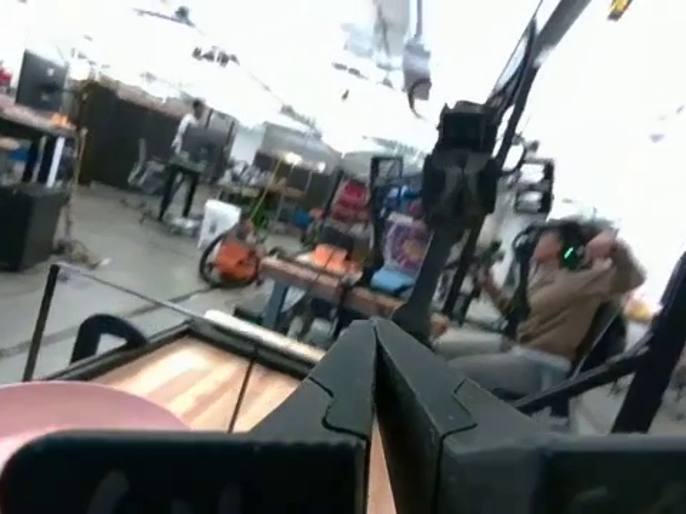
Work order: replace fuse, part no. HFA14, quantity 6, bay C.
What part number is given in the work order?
HFA14
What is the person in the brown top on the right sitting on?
The person is sitting on a chair.
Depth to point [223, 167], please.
5.92 meters.
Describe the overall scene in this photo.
This is a tilted, somewhat blurry view of a large, bright indoor workspace with desks, equipment and a grey floor. Dark gripper fingers fill the bottom of the view above a wooden surface, with a pink rounded object at the left. One person sits on the right wearing headphones, and another person stands in the background near a desk.
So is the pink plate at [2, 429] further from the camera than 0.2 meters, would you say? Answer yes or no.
Yes.
